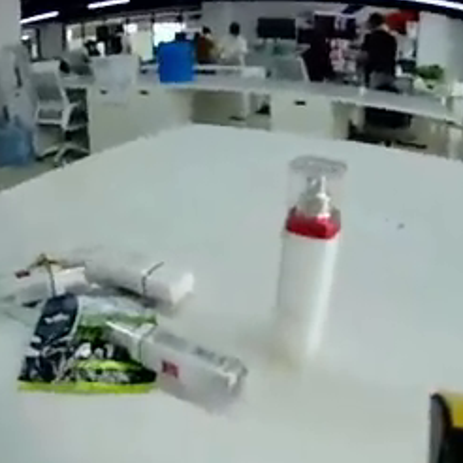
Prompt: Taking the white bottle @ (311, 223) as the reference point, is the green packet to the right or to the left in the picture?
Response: left

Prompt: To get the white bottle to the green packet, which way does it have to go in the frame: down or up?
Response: down

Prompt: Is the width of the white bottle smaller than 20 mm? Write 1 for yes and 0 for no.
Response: 0

